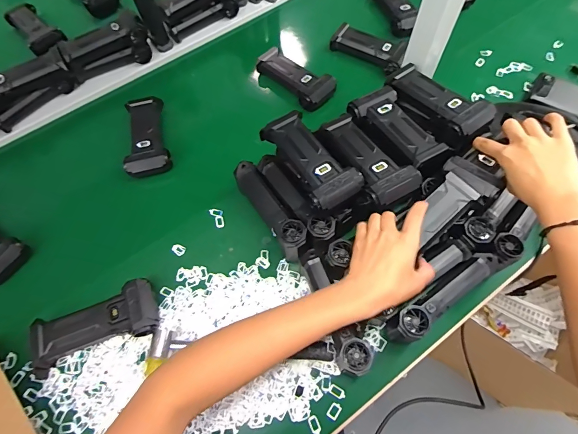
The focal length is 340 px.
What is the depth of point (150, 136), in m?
0.592
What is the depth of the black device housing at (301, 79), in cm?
65.0
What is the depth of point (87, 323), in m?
0.441
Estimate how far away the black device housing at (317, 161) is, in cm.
47.5
